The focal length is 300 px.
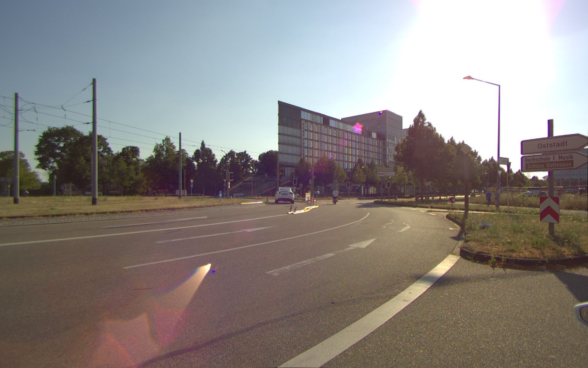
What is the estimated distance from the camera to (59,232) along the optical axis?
355 inches

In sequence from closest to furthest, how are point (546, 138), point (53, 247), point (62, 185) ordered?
point (53, 247) → point (546, 138) → point (62, 185)

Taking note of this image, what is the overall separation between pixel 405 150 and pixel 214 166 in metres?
40.0

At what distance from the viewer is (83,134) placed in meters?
73.9

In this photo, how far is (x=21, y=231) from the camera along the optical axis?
9.23 meters

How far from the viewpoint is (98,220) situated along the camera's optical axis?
12168 mm

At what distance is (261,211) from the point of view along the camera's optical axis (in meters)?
17.5

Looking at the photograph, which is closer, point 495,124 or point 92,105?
point 92,105

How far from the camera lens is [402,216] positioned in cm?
1557

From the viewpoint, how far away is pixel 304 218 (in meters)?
13.9

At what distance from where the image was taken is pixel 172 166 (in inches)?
2619

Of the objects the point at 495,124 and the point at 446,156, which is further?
the point at 446,156

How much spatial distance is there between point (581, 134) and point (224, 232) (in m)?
10.7

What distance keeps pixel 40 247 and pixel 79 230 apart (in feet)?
8.50

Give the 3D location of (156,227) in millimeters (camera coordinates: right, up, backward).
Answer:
(-4887, -1389, -10534)

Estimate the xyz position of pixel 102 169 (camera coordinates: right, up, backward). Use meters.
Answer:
(-50.50, 4.08, -78.43)

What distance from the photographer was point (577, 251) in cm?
652

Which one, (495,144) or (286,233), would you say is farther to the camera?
(495,144)

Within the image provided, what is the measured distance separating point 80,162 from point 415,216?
79.8 m

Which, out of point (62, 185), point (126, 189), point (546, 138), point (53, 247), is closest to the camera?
point (53, 247)

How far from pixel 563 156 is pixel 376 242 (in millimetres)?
6102

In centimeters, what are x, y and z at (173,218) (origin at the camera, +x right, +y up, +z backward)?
(-541, -135, -1329)

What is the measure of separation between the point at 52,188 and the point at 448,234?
92.5 metres
